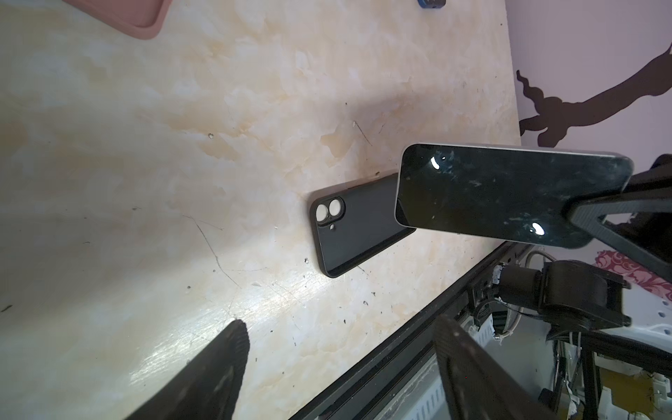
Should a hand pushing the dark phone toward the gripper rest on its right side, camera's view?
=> yes
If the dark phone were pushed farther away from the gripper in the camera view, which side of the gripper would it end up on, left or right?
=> right
